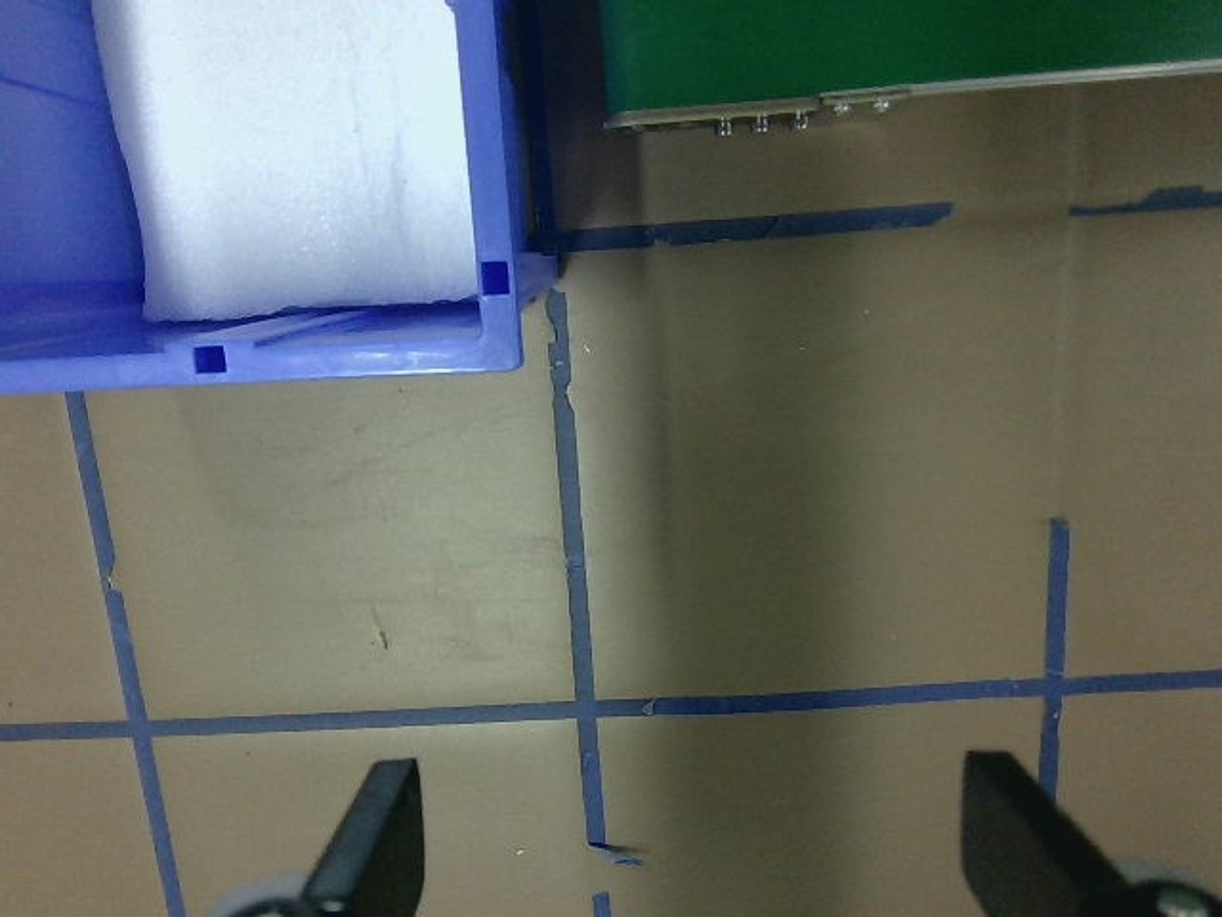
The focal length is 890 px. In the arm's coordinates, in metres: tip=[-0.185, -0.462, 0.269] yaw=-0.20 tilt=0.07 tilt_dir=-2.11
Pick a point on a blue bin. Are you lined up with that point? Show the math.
Blue bin: at (73, 333)
Where the gripper would land: (658, 476)
Error right in the picture ≈ -0.233 m
Error up in the picture ≈ 0.077 m
Picture right, in the arm's axes = (cos(yaw), sin(yaw)) = (cos(-0.20), sin(-0.20)) = (0.980, -0.199)
Picture up, in the arm's axes = (-sin(yaw), cos(yaw)) = (0.199, 0.980)
Move = error right * picture right + error up * picture up = -0.233 * (0.980, -0.199) + 0.077 * (0.199, 0.980) = (-0.213, 0.122) m
Goal = tip + move = (-0.185, -0.462) + (-0.213, 0.122) = (-0.398, -0.340) m
Distance to move = sqrt((-0.213)^2 + 0.122^2) = 0.245 m
Lined up (within 0.02 m)? 0.245 >= 0.02, so no
